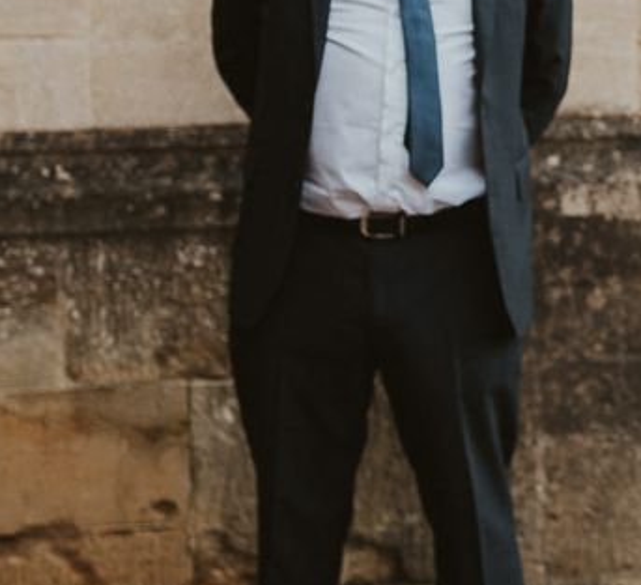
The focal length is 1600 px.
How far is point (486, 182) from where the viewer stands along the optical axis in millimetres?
3148

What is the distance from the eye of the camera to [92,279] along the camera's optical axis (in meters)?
3.68

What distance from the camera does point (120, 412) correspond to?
12.3ft

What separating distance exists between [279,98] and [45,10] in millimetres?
758

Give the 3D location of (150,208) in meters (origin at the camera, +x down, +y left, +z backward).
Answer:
(-0.19, 0.39, -3.66)

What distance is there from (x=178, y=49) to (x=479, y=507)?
1.25 m

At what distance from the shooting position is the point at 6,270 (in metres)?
3.65

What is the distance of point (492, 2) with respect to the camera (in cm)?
316

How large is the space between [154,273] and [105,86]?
1.45ft

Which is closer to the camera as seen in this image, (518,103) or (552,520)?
(518,103)

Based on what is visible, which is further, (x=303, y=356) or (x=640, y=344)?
(x=640, y=344)

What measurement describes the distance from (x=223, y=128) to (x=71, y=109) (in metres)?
0.35

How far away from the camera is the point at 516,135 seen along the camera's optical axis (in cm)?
324

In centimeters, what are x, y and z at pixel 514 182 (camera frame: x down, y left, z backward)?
(-22, -39, -323)

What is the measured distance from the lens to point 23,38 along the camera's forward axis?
363cm

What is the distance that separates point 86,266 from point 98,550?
674 millimetres

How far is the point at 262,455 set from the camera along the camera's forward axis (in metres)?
3.33

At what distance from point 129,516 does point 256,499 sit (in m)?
0.34

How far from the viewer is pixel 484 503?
10.9ft

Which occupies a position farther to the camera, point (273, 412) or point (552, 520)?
point (552, 520)

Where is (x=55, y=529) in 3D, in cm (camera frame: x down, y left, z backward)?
(55, 62, -376)
